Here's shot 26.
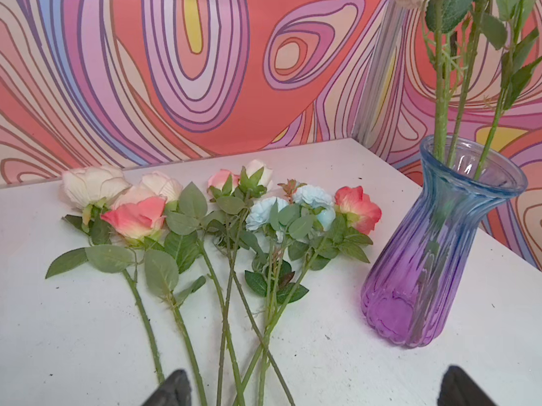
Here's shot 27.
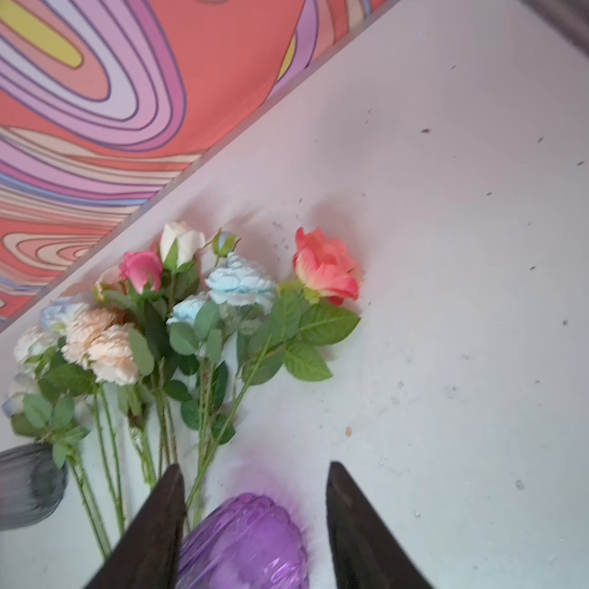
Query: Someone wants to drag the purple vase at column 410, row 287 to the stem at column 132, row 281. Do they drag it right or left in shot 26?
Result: Left.
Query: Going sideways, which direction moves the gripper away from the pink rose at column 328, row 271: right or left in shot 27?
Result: Left.
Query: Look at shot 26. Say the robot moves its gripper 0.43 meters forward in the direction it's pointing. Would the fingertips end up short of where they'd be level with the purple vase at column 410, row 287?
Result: No.
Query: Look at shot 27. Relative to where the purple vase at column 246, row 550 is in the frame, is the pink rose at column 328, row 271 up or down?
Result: Up.
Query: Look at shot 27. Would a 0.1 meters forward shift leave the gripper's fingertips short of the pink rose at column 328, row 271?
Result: Yes.
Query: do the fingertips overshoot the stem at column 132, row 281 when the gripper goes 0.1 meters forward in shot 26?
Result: No.
